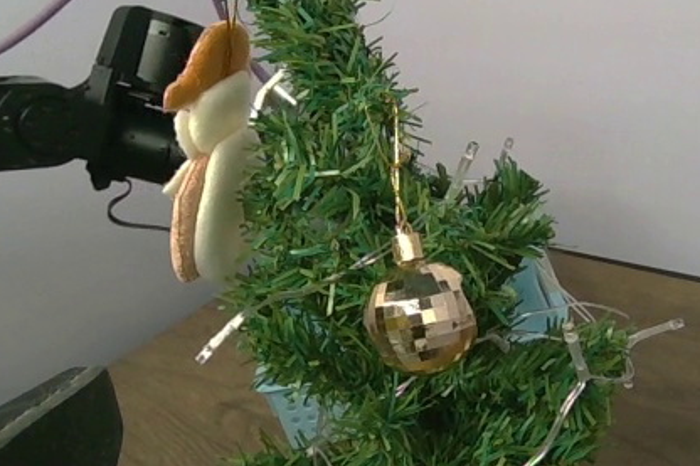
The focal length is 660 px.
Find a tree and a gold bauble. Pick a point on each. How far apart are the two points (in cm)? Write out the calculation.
Tree: pixel (424, 439), depth ≈ 25.5 cm
Gold bauble: pixel (418, 313), depth ≈ 20.7 cm
Difference in the image plane ≈ 6.0 cm
Depth difference = 25.5 − 20.7 = 4.8 cm
Straight-line distance = √(difference in the image plane² + depth difference²) = √(6.0² + 4.8²) = 7.7 cm
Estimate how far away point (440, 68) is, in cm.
91.9
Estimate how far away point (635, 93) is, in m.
0.748
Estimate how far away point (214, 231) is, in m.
0.288
